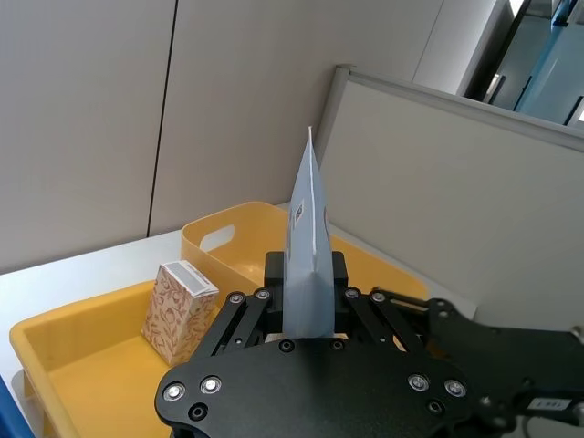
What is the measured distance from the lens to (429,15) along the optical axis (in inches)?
41.45

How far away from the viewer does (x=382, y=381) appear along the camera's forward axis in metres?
0.10

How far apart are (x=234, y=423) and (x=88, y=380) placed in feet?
1.12

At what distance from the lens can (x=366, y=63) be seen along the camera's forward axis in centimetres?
91.1

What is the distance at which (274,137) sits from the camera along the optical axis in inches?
30.28

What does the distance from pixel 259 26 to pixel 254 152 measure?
238 mm

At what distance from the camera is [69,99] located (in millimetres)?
422

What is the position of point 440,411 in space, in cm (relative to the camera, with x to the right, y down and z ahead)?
(3.9, 5.0, 9.5)

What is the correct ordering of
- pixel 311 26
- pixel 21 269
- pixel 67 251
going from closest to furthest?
pixel 21 269, pixel 67 251, pixel 311 26

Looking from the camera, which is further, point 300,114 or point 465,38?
point 465,38

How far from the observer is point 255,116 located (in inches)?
27.14

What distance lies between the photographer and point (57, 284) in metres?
0.47

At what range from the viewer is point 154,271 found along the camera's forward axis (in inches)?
21.53

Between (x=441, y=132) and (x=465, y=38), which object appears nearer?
(x=441, y=132)

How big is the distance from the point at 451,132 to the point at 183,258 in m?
0.56

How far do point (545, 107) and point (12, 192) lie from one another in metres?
2.31

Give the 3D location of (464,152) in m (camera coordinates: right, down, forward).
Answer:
(0.333, -0.137, 0.695)

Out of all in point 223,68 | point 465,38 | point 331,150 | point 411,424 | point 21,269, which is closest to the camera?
point 411,424

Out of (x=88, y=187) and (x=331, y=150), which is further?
(x=331, y=150)

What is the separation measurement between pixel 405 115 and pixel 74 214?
633mm

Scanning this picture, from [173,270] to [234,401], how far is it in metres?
0.31

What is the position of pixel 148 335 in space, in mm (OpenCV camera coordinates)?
(-167, 130, 414)

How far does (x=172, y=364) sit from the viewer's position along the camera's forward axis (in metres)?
0.40
